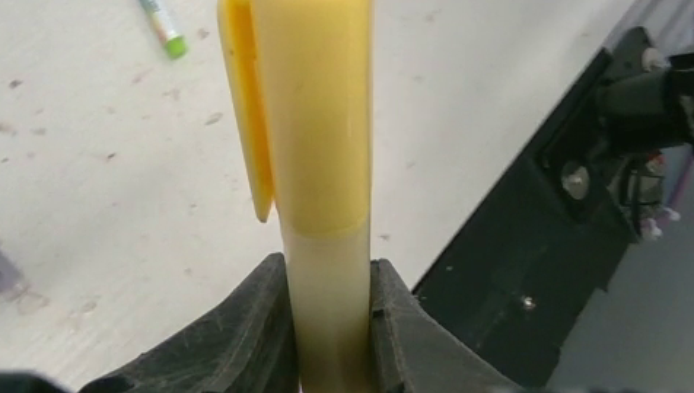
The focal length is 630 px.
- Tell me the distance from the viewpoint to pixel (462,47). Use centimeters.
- 43.5 centimeters
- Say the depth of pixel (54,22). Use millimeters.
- 286 millimeters
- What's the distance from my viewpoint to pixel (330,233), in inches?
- 3.7 inches
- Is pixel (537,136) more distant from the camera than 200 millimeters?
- Yes
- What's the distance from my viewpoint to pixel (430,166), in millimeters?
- 409 millimeters
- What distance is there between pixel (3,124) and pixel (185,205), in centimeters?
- 8.8 centimeters
